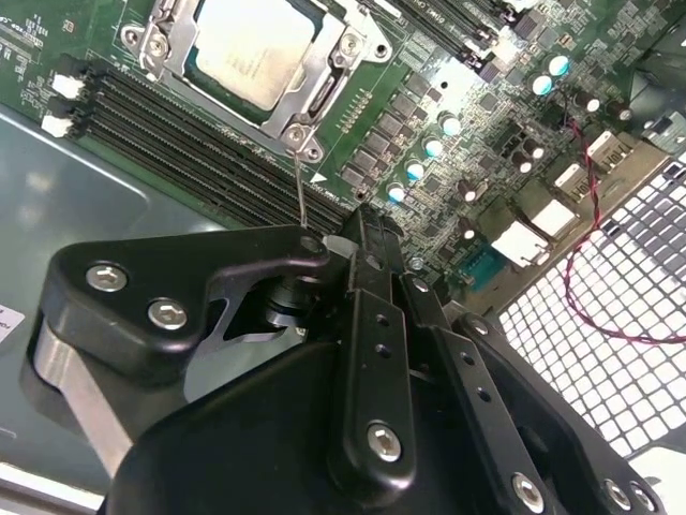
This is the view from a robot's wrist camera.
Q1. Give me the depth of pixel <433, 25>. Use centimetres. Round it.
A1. 18 cm

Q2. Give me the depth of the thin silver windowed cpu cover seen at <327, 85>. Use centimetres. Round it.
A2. 19 cm

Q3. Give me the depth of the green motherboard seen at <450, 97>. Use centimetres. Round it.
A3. 19 cm

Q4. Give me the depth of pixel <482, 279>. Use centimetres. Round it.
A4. 23 cm

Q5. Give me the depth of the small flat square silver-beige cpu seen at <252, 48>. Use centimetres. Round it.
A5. 18 cm

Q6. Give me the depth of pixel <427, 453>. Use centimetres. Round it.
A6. 7 cm

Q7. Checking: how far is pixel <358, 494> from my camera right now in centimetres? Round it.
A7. 6 cm

